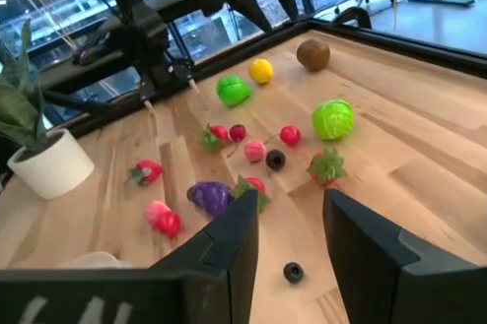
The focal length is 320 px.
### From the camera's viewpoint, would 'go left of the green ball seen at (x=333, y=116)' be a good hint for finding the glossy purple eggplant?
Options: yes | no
yes

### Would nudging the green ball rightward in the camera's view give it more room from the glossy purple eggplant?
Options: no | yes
yes

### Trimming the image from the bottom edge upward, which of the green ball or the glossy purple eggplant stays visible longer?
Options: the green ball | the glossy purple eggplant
the green ball

